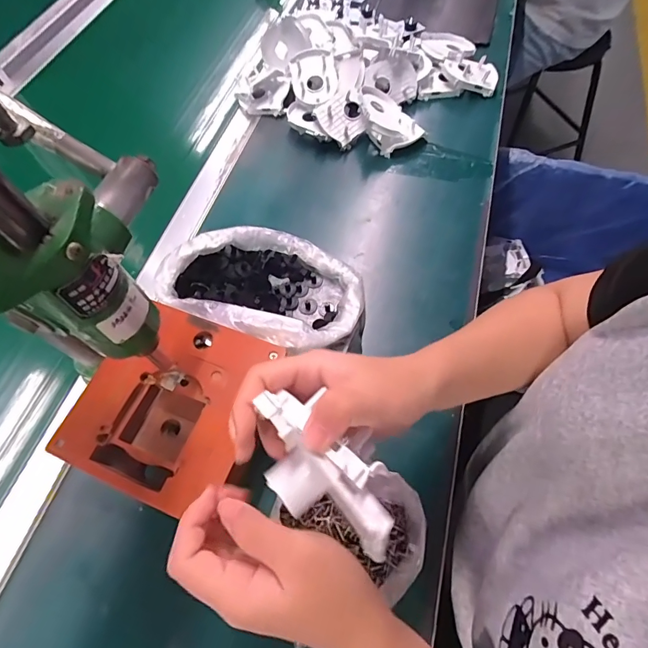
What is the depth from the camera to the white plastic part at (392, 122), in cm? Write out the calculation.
Edge pixels: (362, 87), (416, 141)
Actual span across the line of sight ≈ 10.7 cm
Apparent span = sqrt((416 - 362)^2 + (141 - 87)^2) = 76 px
Focal length ≈ 420 px
Depth = focal length * actual span / apparent span = 420 * 10.7 / 76 = 59.1 cm
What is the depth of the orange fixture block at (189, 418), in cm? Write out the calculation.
Edge pixels: (221, 326), (134, 499)
Actual span across the line of sight ≈ 17.1 cm
Apparent span = sqrt((221 - 134)^2 + (499 - 326)^2) = 194 px
Depth = focal length * actual span / apparent span = 420 * 17.1 / 194 = 37.0 cm
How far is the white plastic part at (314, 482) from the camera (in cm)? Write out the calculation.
Edge pixels: (278, 392), (377, 563)
Actual span across the line of sight ≈ 10.3 cm
Apparent span = sqrt((377 - 278)^2 + (563 - 392)^2) = 198 px
Depth = focal length * actual span / apparent span = 420 * 10.3 / 198 = 21.8 cm
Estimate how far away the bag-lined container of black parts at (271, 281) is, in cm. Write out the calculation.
Edge pixels: (167, 256), (363, 330)
Actual span across the line of sight ≈ 22.9 cm
Apparent span = sqrt((363 - 167)^2 + (330 - 256)^2) = 210 px
Depth = focal length * actual span / apparent span = 420 * 22.9 / 210 = 45.8 cm
